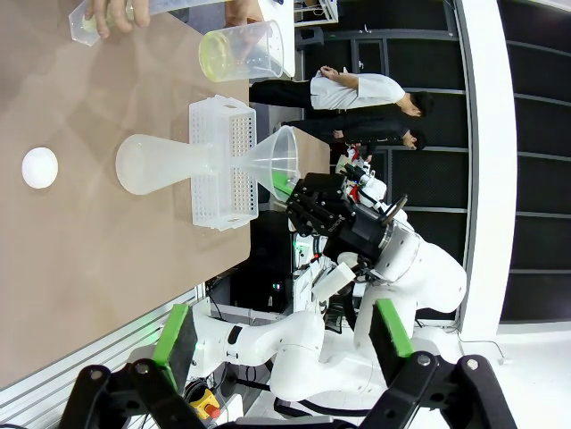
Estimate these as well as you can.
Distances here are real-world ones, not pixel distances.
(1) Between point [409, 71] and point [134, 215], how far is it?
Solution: 5260 mm.
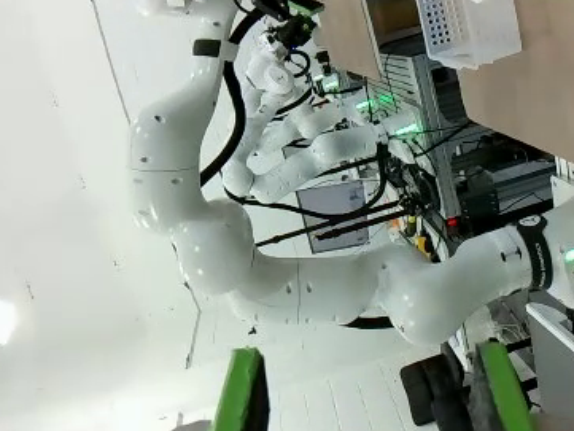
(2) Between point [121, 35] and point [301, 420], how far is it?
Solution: 3116 mm.
